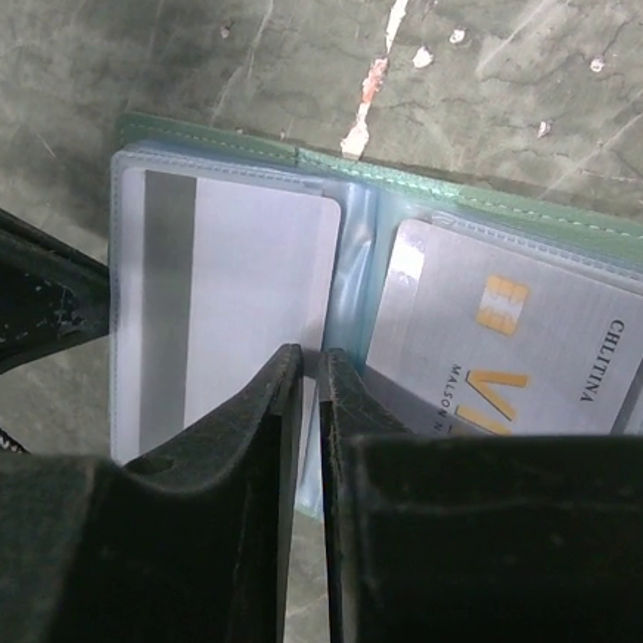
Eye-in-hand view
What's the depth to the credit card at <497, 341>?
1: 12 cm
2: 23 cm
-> 1
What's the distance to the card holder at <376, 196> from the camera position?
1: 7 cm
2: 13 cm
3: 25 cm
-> 2
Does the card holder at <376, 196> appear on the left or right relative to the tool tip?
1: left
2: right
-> 2
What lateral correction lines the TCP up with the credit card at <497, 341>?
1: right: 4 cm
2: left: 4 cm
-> 1
